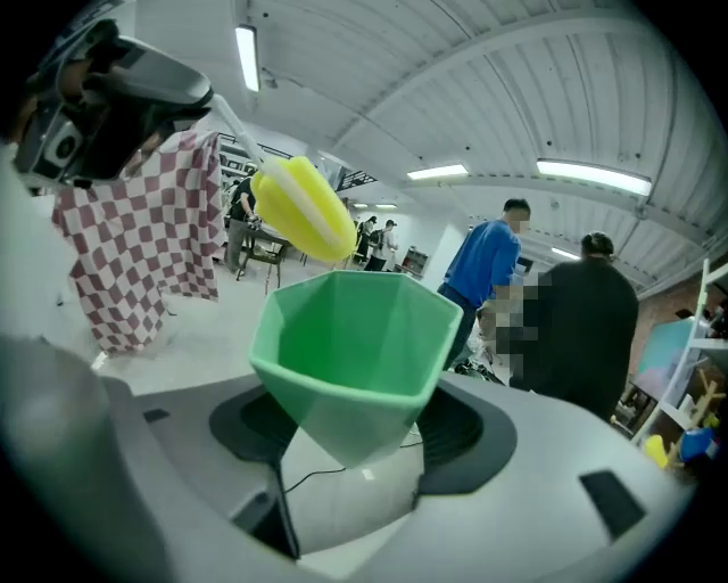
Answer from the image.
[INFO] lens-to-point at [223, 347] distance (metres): 1.0
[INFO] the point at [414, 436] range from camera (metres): 0.9
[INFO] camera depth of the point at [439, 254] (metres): 4.4
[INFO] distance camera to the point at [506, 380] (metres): 1.9
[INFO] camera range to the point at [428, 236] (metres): 4.6
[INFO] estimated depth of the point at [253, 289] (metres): 1.9
